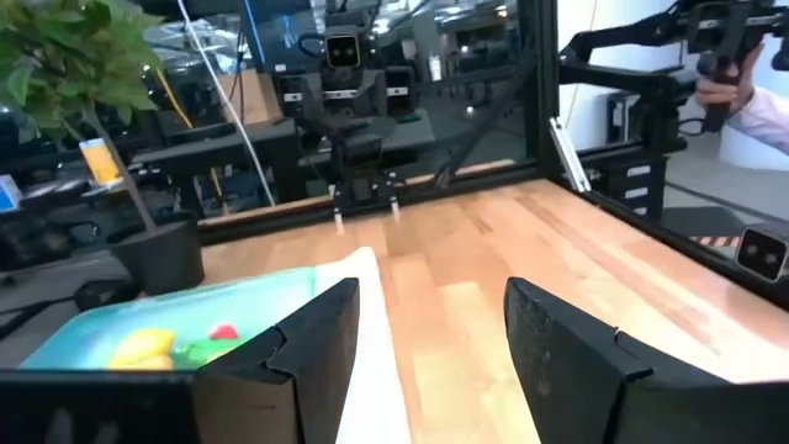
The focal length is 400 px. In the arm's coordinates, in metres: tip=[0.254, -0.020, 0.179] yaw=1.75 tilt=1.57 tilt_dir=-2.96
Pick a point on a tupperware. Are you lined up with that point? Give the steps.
Tupperware: at (186, 320)
Going straight down, the gripper lands: below the image
Error right in the image ~ -0.264 m
Error up in the image ~ 0.267 m
Image right, in the arm's axes = (cos(yaw), sin(yaw)) = (cos(1.75), sin(1.75)) = (-0.178, 0.984)
Image up, in the arm's axes = (-sin(yaw), cos(yaw)) = (-0.984, -0.178)
Move = error right * image right + error up * image up = -0.264 * (-0.178, 0.984) + 0.267 * (-0.984, -0.178) = (-0.216, -0.307) m
Goal = tip + move = (0.254, -0.020) + (-0.216, -0.307) = (0.038, -0.327) m
Length of the move = sqrt((-0.216)**2 + (-0.307)**2) = 0.375 m
Lined up (within 0.02 m)? 0.375 >= 0.02, so no
